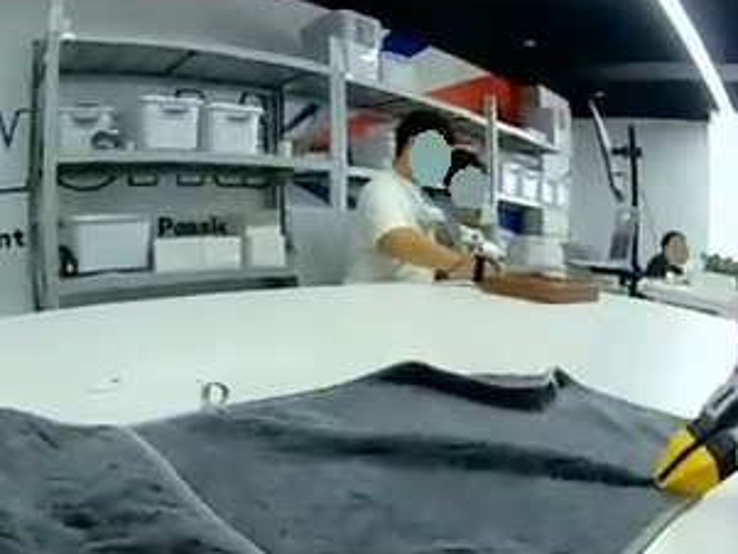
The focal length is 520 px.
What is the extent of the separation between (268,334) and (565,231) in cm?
475.8

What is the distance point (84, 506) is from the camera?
214 millimetres

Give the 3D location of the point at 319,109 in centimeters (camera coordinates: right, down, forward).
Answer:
(-28.7, -115.9, 345.0)

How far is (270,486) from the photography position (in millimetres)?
290

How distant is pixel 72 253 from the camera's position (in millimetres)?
2132

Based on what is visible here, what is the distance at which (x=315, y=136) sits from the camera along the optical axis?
3.232m

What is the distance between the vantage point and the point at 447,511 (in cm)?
27.7

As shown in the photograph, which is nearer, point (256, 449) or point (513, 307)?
point (256, 449)

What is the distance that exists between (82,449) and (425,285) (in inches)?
53.12

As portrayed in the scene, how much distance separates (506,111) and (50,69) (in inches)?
174.19

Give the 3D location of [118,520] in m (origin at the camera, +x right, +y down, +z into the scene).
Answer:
(-0.117, 0.115, 0.207)

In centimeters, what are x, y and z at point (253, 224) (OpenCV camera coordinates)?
(-63.4, -30.4, 287.0)

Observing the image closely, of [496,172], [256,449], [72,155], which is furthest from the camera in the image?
[496,172]

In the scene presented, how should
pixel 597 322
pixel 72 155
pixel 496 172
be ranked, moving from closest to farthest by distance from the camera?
pixel 597 322 → pixel 72 155 → pixel 496 172

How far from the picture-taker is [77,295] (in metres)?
2.213

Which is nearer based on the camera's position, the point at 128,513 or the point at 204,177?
the point at 128,513

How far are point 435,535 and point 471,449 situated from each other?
4.39 inches

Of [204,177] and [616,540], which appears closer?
[616,540]

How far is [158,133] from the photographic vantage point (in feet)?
6.828

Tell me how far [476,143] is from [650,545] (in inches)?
165.20

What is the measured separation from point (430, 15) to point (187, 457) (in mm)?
4204

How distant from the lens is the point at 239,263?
2706 millimetres

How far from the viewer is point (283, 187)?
10.728 feet
